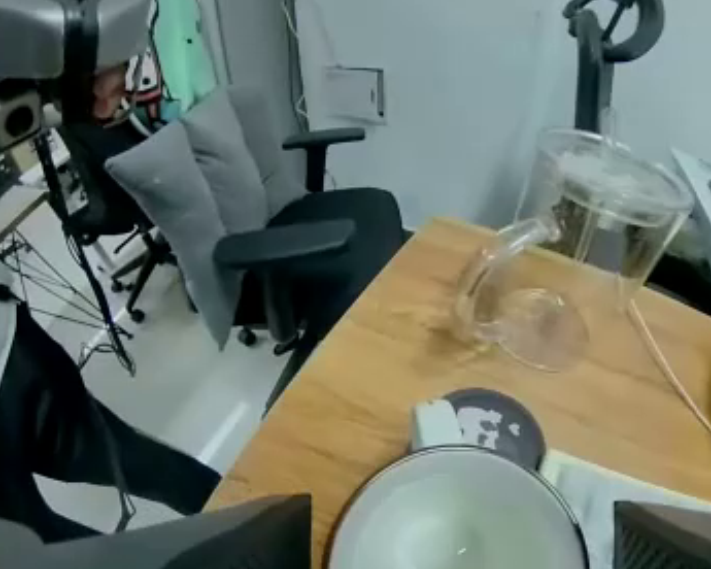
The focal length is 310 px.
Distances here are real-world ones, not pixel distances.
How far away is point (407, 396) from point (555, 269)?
13.5 cm

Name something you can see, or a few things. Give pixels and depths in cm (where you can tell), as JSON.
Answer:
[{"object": "wooden desk", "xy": [363, 386], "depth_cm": 22.6}, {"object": "round white cup", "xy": [454, 551]}]

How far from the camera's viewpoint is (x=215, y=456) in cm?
91.8

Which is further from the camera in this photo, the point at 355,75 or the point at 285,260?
the point at 355,75

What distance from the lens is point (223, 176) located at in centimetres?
61.1

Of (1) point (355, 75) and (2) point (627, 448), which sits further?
(1) point (355, 75)

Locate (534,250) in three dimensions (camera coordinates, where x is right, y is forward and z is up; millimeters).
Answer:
(98, 156, 23)

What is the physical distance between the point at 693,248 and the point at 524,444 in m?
1.214

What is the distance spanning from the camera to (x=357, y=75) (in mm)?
1080

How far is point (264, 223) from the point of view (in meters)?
0.819

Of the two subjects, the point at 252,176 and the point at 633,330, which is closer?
the point at 633,330

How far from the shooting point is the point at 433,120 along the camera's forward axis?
1.041m

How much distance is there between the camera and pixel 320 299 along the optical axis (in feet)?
2.232

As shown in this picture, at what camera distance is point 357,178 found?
1332 millimetres

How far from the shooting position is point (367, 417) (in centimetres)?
20.7

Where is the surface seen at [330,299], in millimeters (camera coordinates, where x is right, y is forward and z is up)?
(-52, 675, -32)

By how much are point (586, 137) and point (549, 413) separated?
0.201 metres

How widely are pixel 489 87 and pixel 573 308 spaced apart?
1.010 metres
